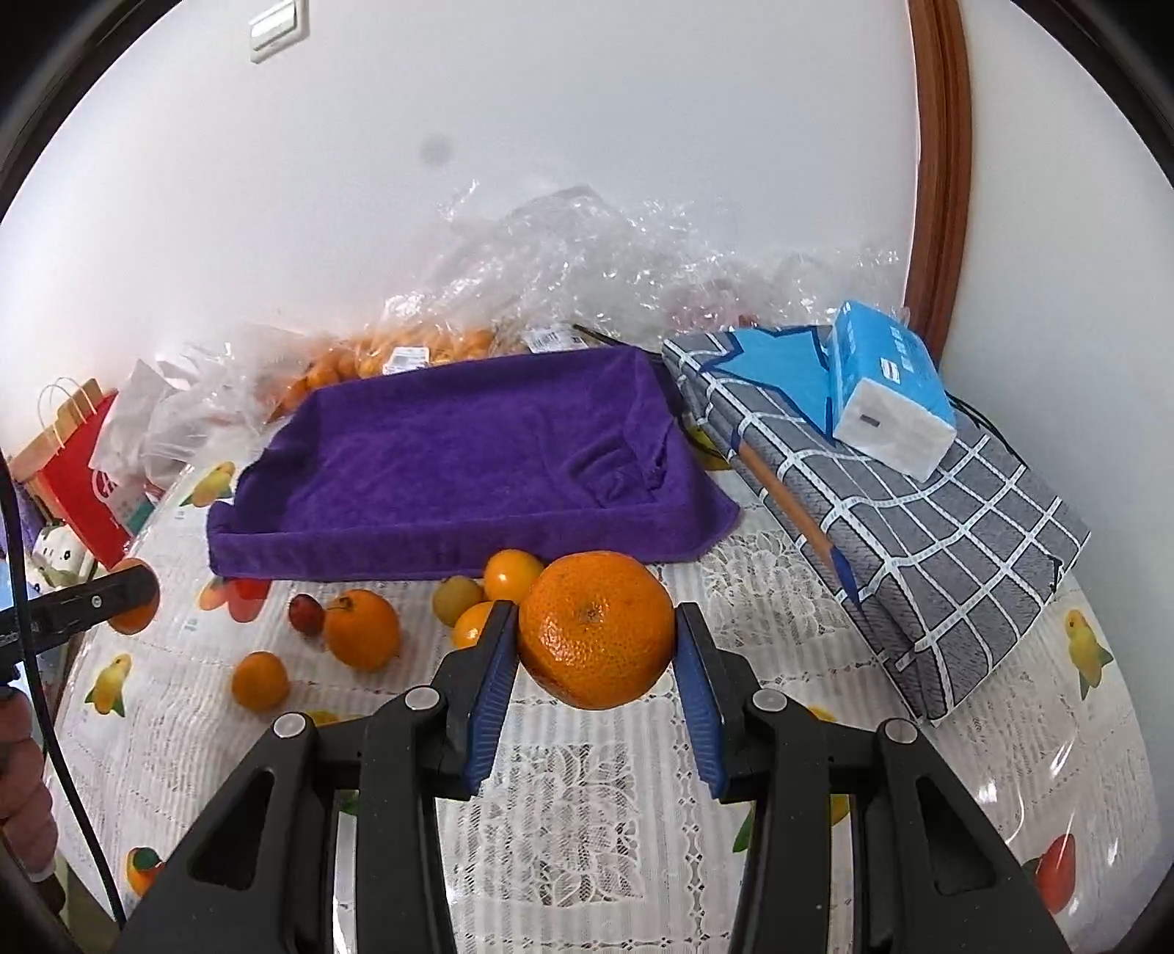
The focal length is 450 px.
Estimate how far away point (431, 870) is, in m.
0.041
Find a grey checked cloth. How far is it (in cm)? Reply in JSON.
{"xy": [955, 561], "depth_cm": 20.8}
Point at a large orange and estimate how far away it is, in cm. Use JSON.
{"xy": [596, 630], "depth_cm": 10.6}
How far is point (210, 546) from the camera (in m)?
0.246
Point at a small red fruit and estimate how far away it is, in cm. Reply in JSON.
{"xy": [307, 614], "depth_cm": 22.3}
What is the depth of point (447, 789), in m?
0.064
